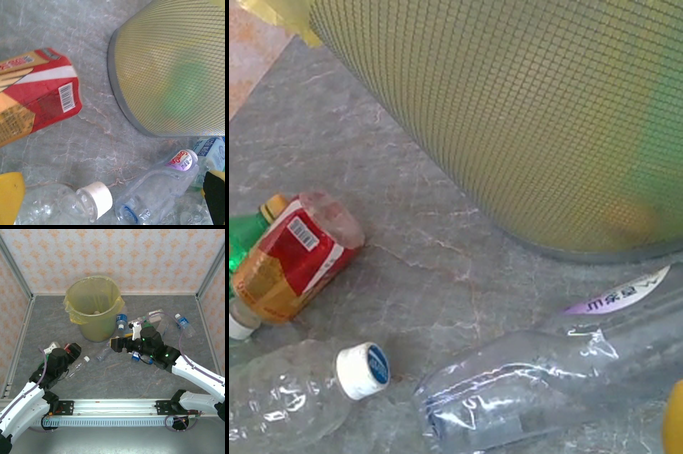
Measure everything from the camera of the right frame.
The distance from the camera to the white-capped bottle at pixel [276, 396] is 0.398 m.
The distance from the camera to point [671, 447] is 0.101 m.
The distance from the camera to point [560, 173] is 0.271 m.
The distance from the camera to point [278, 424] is 0.389 m.
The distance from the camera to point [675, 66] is 0.216 m.
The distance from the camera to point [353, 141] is 0.515 m.
